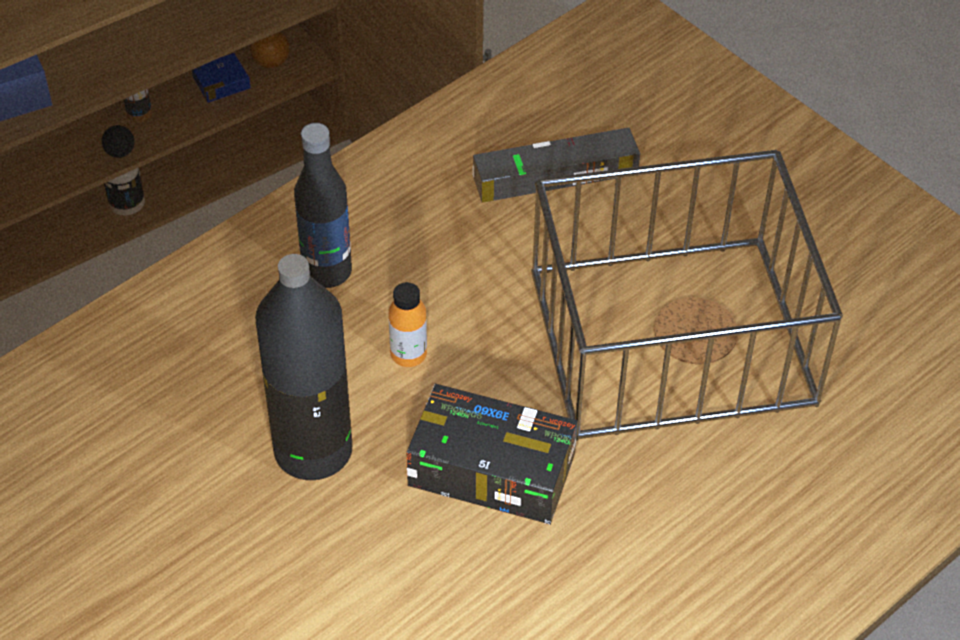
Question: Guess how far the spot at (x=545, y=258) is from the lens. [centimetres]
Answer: 212 centimeters

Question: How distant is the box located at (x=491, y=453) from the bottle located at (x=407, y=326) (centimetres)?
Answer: 19 centimeters

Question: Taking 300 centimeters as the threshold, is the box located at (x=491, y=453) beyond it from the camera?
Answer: nope

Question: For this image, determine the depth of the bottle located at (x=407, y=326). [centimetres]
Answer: 207 centimeters

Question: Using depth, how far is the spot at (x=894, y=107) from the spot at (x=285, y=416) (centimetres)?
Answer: 198 centimeters

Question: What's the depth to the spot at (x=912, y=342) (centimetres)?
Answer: 216 centimeters

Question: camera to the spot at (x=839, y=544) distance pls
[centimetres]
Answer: 199 centimeters

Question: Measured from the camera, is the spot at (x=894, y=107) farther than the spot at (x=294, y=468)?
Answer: yep

